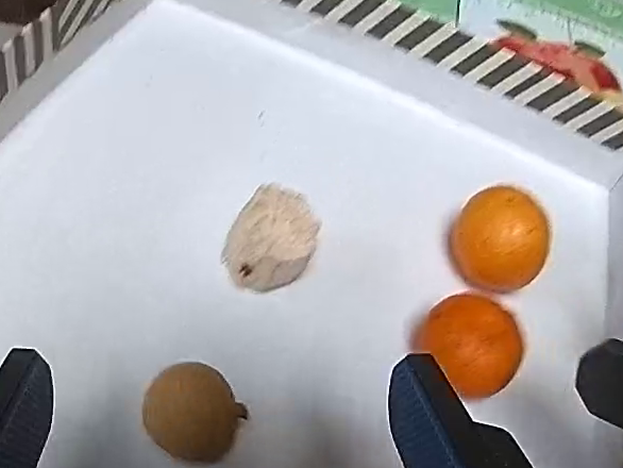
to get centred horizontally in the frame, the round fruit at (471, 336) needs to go left.
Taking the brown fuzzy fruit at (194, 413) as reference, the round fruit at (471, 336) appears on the right side in the photo.
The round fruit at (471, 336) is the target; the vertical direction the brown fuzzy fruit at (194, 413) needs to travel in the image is up.
